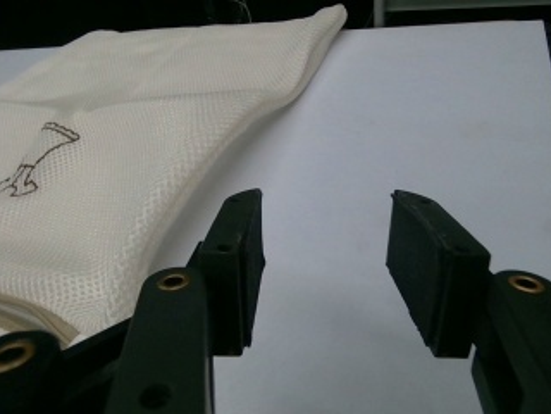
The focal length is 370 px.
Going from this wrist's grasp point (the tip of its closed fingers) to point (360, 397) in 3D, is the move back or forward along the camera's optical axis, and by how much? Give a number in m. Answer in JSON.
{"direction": "forward", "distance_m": 0.036}

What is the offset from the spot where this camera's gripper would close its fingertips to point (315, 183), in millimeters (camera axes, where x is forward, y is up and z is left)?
(126, 23, -12)

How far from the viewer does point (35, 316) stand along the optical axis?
203 mm

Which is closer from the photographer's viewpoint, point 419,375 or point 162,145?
point 419,375

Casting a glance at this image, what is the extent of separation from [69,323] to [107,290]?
0.03m

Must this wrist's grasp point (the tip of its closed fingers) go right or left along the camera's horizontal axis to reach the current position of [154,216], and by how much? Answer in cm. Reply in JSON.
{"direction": "left", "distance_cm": 7.8}

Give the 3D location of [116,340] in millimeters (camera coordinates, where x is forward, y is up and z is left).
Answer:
(71, -25, 30)

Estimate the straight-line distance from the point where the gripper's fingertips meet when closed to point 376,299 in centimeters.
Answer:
8.0

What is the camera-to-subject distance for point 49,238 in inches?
9.81

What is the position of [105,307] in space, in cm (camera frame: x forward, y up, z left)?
(18.7, -5.0, 8.3)

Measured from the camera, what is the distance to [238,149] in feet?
0.92

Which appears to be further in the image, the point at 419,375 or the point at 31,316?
the point at 31,316

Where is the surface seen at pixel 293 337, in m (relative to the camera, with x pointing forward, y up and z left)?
(0.170, -0.059, -0.008)

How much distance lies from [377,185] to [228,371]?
5.28 inches

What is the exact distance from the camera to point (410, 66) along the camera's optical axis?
315 millimetres

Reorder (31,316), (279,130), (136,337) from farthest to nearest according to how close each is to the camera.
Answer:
(279,130) > (31,316) > (136,337)

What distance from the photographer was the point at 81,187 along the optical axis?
0.28m

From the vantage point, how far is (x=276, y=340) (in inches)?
6.74

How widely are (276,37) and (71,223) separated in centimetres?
25.9

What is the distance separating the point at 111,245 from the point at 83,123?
149 millimetres

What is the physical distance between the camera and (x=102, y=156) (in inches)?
11.69

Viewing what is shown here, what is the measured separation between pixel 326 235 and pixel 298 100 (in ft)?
0.48

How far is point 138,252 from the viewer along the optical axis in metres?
0.19

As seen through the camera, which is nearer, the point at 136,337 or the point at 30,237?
the point at 136,337

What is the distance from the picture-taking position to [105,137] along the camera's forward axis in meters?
0.31

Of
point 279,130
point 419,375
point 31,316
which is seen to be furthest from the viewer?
point 279,130

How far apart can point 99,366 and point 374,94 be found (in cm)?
27.9
